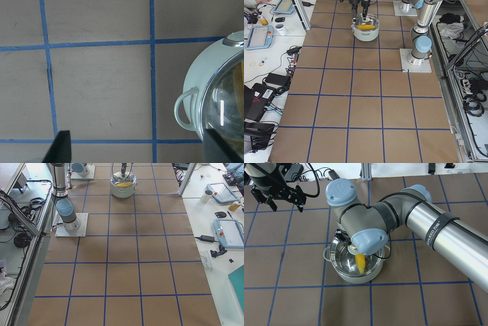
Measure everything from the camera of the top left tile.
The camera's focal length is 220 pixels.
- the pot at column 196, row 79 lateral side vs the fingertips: Right
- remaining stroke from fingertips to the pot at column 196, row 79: 233 millimetres
